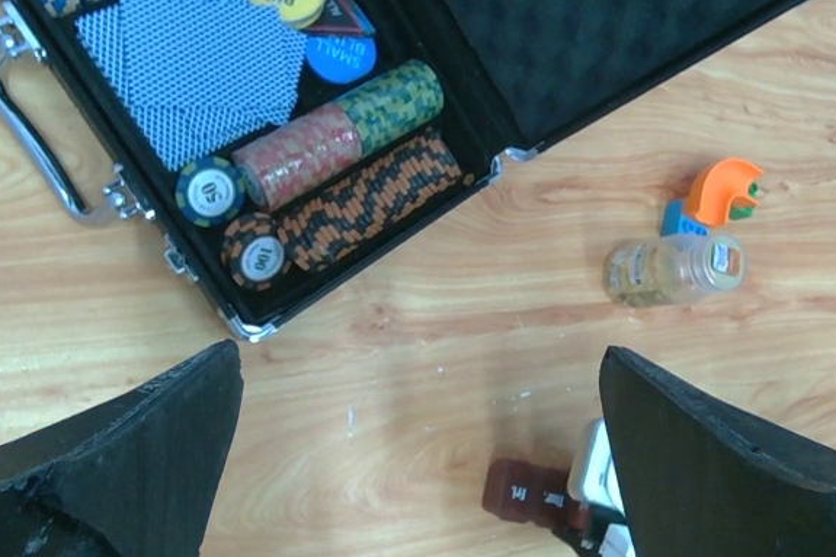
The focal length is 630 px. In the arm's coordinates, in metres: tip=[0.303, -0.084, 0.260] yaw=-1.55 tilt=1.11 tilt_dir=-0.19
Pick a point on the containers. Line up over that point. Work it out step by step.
Containers: pixel (532, 489)
Spot straight below the gripper: (255, 376)
Error right in the image ≈ 0.176 m
Error up in the image ≈ -0.070 m
Image right, in the arm's axes = (cos(yaw), sin(yaw)) = (cos(-1.55), sin(-1.55)) = (0.021, -1.000)
Image up, in the arm's axes = (-sin(yaw), cos(yaw)) = (1.000, 0.021)
Move = error right · image right + error up · image up = 0.176 · (0.021, -1.000) + (-0.070) · (1.000, 0.021) = (-0.066, -0.177) m
New position = tip + move = (0.303, -0.084) + (-0.066, -0.177) = (0.237, -0.261) m
Length of the move = √((-0.066)² + (-0.177)²) = 0.189 m
Lined up before the move (within 0.02 m)? 0.189 ≥ 0.02, so no
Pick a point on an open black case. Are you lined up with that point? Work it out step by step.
Open black case: pixel (612, 2)
Spot straight below the gripper: (255, 376)
Error right in the image ≈ 0.174 m
Error up in the image ≈ 0.218 m
Image right, in the arm's axes = (cos(yaw), sin(yaw)) = (cos(-1.55), sin(-1.55)) = (0.021, -1.000)
Image up, in the arm's axes = (-sin(yaw), cos(yaw)) = (1.000, 0.021)
Move = error right · image right + error up · image up = 0.174 · (0.021, -1.000) + 0.218 · (1.000, 0.021) = (0.222, -0.169) m
New position = tip + move = (0.303, -0.084) + (0.222, -0.169) = (0.525, -0.253) m
Length of the move = √(0.222² + (-0.169)²) = 0.279 m
Lined up (within 0.02 m)? 0.279 ≥ 0.02, so no
